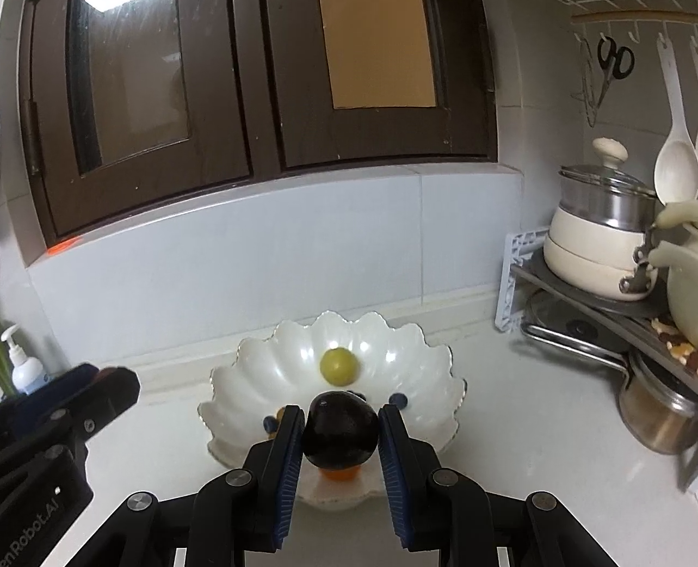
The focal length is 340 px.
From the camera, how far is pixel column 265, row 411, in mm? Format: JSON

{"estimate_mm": 380}

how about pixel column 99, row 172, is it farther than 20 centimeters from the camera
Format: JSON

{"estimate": true}

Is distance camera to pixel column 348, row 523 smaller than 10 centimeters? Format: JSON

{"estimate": false}

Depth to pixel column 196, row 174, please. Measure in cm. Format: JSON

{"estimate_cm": 42.2}

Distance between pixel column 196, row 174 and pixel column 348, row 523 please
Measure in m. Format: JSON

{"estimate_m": 0.465}

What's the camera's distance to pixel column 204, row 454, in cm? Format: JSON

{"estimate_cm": 33.4}

